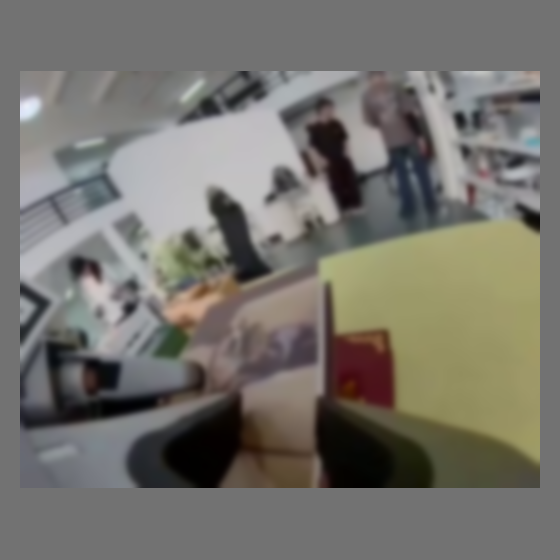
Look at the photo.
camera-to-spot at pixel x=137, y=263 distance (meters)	3.950
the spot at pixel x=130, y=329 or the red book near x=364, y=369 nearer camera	red book near x=364, y=369
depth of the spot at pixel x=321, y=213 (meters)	3.066
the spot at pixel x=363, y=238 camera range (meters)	2.270
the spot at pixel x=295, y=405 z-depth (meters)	0.092
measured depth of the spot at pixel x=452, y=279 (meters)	0.306
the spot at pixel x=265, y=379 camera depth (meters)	0.107
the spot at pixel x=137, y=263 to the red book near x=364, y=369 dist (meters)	5.109
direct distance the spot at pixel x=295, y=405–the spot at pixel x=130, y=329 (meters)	1.291
